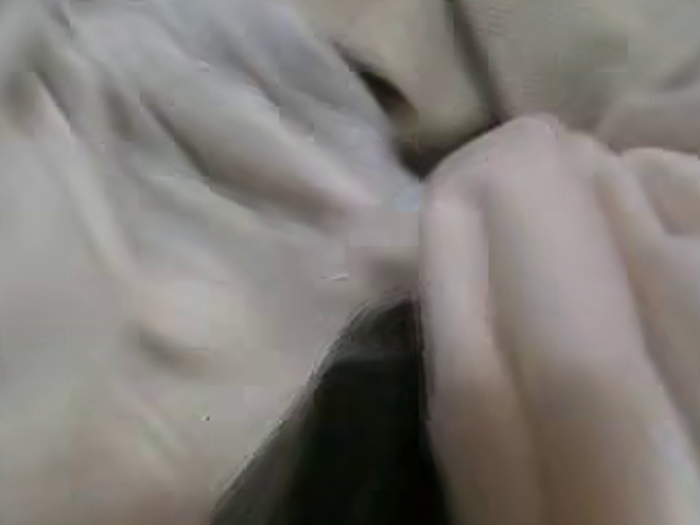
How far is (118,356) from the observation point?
0.102 m

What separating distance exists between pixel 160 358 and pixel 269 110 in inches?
1.42

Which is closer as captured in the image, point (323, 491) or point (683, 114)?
point (323, 491)

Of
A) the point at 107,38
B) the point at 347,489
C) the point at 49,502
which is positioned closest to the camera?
the point at 347,489

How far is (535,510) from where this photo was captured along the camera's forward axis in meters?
0.062

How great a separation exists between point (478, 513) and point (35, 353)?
0.192 ft

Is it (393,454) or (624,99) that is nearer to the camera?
(393,454)

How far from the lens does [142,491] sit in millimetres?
92

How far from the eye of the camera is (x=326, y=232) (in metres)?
0.110

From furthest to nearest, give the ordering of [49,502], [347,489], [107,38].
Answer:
[107,38]
[49,502]
[347,489]

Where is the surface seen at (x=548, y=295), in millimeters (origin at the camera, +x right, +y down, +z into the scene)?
(16, 3, 71)

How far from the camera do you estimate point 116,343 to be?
0.340ft

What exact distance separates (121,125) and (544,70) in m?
0.055

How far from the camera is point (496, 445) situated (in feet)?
0.215

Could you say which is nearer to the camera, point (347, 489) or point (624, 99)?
point (347, 489)

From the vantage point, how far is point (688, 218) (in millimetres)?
84

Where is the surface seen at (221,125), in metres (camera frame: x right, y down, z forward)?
(-0.016, -0.017, 0.116)

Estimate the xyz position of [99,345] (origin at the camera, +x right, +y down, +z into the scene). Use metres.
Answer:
(-0.027, 0.009, 0.103)

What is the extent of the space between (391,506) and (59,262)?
61 millimetres

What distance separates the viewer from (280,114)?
0.118 metres

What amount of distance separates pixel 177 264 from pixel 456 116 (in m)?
0.041

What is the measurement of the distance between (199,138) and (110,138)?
1.1cm

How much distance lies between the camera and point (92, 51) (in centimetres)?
11.8
